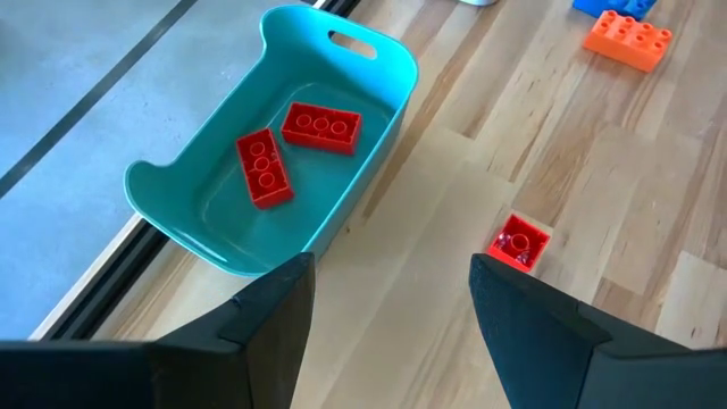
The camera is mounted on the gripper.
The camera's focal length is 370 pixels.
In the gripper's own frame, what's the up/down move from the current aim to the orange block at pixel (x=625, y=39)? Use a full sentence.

In the gripper's frame, the orange block at pixel (x=625, y=39) sits relative to its pointing line, up or down, at 87 mm up.

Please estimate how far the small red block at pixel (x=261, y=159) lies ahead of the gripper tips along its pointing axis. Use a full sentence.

The small red block at pixel (x=261, y=159) lies ahead of the gripper tips, along the gripper axis, by 207 mm.

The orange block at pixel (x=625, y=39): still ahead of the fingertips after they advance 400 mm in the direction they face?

nope

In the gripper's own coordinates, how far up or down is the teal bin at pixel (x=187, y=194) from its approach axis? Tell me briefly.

It's 37 mm down.

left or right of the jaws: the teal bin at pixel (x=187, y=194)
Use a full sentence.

The teal bin at pixel (x=187, y=194) is positioned to the gripper's left.

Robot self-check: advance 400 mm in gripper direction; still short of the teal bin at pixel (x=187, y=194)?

nope

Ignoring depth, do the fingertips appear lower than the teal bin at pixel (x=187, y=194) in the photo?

Yep.

